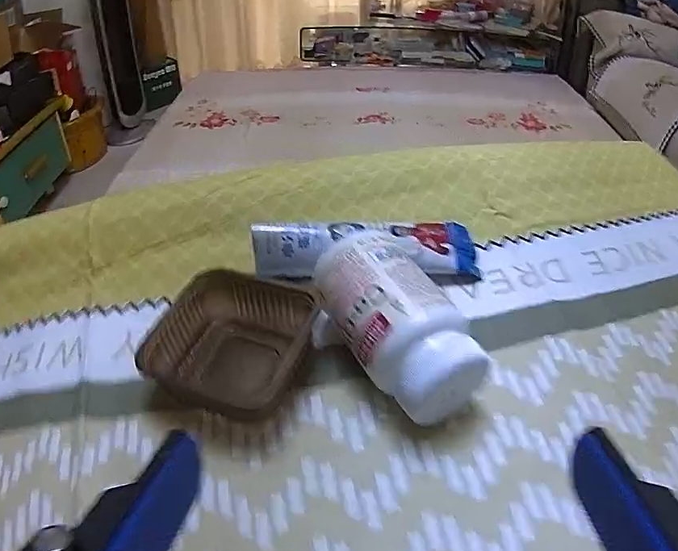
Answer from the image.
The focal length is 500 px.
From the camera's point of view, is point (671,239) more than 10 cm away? Yes.
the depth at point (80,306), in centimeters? 25.3
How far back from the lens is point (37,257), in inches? 10.9
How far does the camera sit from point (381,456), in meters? 0.188
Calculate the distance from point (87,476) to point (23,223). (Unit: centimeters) 19.7
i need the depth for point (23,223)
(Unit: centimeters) 29.1
